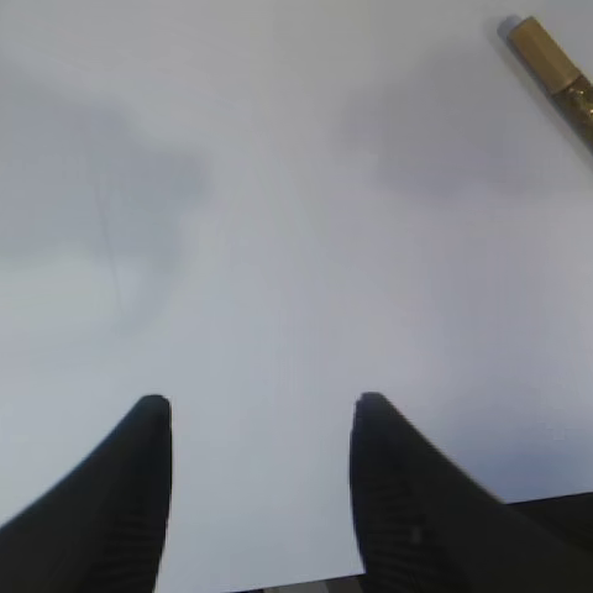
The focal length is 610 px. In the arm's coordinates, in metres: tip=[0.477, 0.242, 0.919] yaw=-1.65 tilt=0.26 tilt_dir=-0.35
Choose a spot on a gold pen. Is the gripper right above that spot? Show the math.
Gold pen: at (584, 106)
Where the gripper would land: (233, 312)
Gap right in the picture ≈ 0.141 m
Gap up in the picture ≈ 0.086 m
Picture right, in the arm's axes = (cos(yaw), sin(yaw)) = (cos(-1.65), sin(-1.65)) = (-0.079, -0.997)
Picture up, in the arm's axes = (-sin(yaw), cos(yaw)) = (0.997, -0.079)
Move = gap right × picture right + gap up × picture up = 0.141 × (-0.079, -0.997) + 0.086 × (0.997, -0.079) = (0.075, -0.147) m
Target = tip + move = (0.477, 0.242) + (0.075, -0.147) = (0.552, 0.095) m
Distance to move = √(0.075² + (-0.147)²) = 0.165 m
Lined up (within 0.02 m)? 0.165 ≥ 0.02, so no
